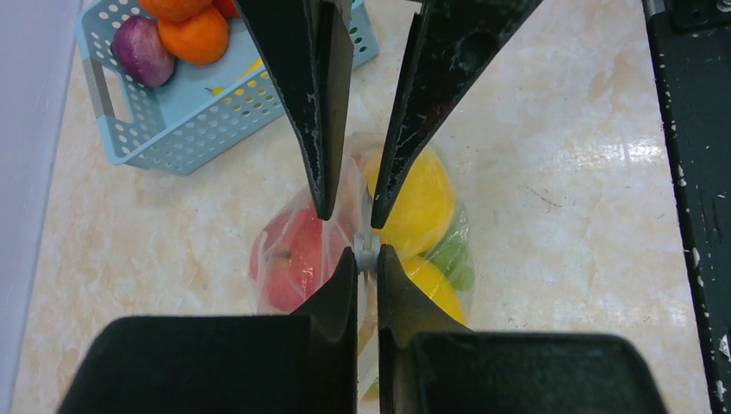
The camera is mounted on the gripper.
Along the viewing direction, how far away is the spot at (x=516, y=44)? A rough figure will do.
35 cm
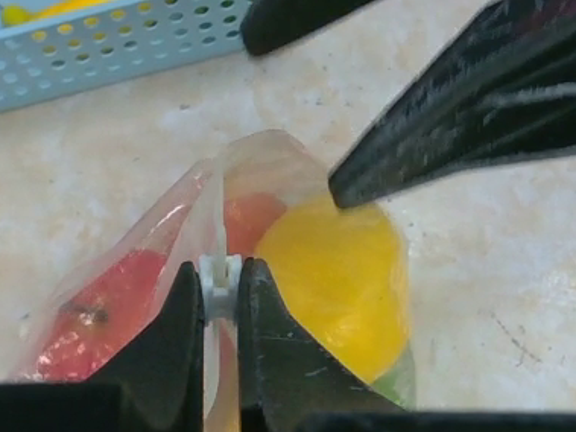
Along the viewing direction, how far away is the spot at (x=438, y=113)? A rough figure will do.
12 cm
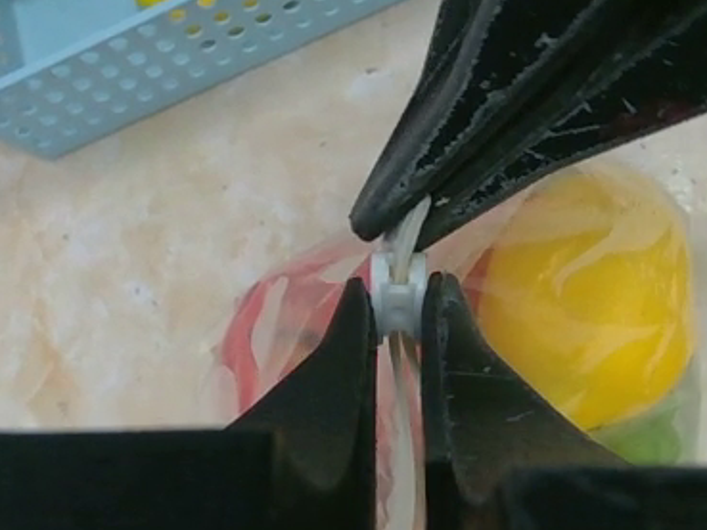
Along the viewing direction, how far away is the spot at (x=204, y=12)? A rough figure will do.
36 cm
